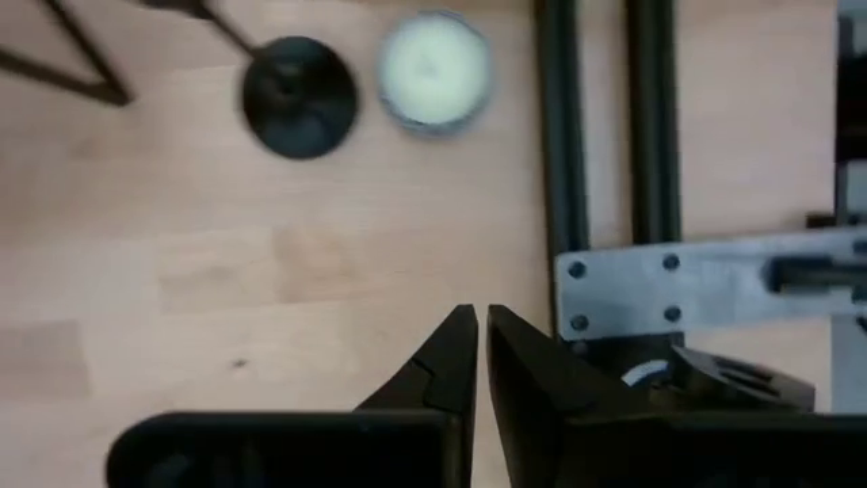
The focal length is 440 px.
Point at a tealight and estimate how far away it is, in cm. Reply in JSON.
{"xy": [434, 73], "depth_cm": 22.2}
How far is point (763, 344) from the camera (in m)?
0.28
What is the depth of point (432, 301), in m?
0.27
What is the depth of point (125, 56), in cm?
25.0
